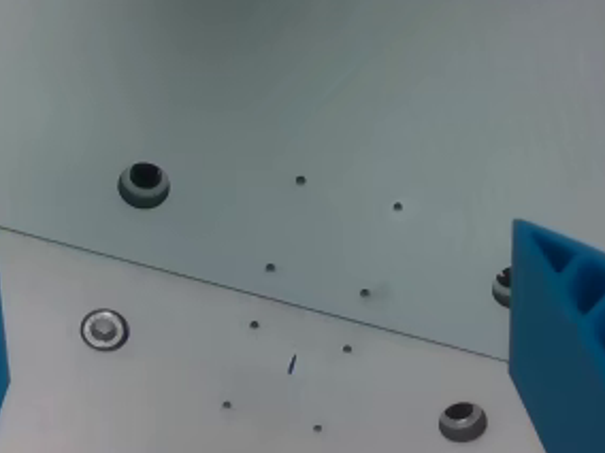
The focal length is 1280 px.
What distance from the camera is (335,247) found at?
46.7 cm

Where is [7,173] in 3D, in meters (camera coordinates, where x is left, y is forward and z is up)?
(0.104, 0.449, 0.019)

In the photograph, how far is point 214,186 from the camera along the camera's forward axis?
1.492 feet

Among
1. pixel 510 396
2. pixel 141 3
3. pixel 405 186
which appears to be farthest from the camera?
pixel 510 396

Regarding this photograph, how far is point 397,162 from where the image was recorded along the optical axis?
1.486ft

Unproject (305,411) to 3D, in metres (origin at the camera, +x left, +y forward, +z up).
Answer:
(-0.001, 0.496, -0.071)

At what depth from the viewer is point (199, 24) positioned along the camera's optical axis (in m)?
0.427

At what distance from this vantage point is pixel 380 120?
1.461 ft

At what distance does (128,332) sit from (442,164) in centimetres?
13.1

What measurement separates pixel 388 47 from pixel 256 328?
0.118m

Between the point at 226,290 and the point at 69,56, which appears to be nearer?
the point at 69,56

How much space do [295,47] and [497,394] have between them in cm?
15.8

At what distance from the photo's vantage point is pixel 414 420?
0.500 meters

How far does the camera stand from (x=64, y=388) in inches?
19.21

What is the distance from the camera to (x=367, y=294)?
47.5cm

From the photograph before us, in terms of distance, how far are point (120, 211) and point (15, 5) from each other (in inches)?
3.26

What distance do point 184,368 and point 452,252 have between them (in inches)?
4.32

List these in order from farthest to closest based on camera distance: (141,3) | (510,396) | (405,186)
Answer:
(510,396), (405,186), (141,3)

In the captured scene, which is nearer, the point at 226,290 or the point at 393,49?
the point at 393,49

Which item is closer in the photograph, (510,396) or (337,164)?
(337,164)

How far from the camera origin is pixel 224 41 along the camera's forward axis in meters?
0.430

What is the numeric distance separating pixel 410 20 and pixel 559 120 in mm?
64

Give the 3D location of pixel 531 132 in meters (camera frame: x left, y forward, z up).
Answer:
(-0.079, 0.450, 0.033)
